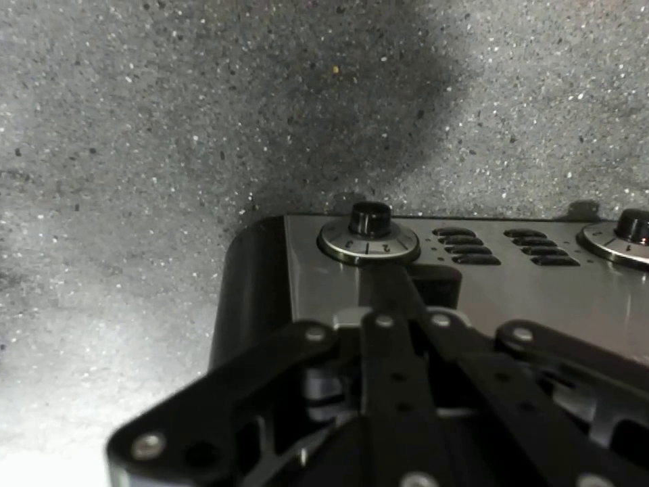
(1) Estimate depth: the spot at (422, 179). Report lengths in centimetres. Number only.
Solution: 28.9
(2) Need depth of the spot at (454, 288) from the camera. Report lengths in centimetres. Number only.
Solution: 21.2
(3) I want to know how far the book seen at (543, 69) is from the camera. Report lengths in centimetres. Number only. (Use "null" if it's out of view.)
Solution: null
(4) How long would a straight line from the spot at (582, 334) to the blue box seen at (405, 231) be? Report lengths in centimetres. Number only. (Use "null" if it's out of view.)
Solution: null
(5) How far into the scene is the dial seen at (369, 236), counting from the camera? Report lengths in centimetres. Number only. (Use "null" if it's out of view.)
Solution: 23.7
